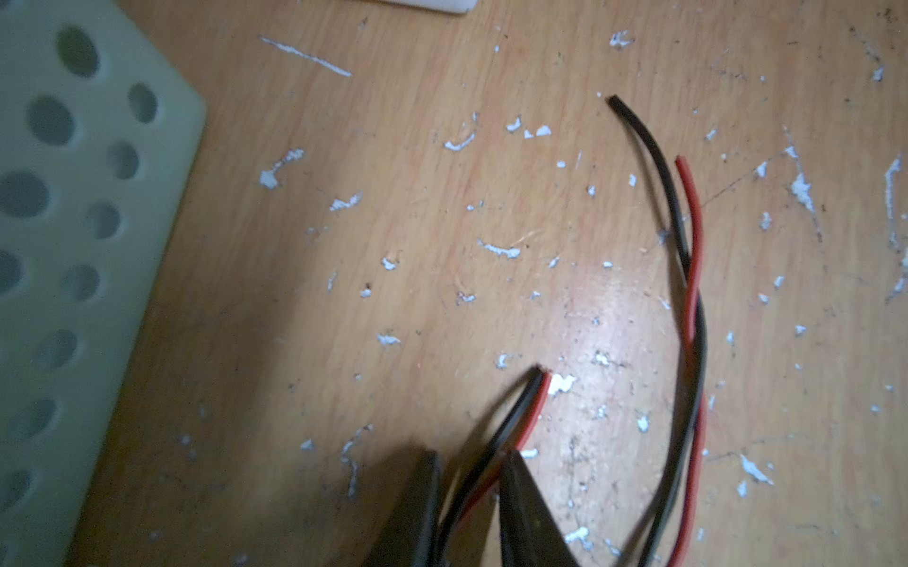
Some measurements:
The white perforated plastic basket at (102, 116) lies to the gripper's left.
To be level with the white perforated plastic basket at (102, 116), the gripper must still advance 0.8 inches.
